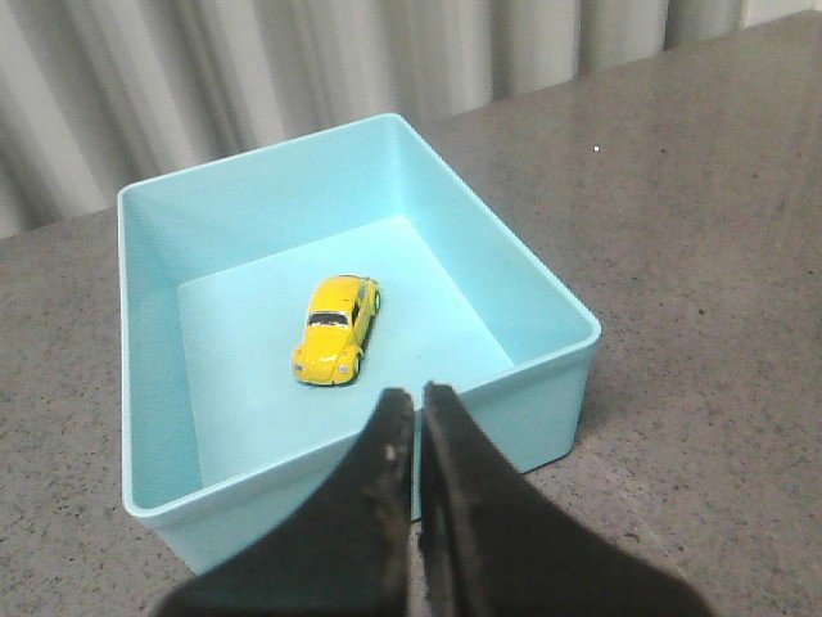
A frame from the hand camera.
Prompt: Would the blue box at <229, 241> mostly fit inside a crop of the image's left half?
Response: Yes.

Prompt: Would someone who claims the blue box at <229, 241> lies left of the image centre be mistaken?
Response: No.

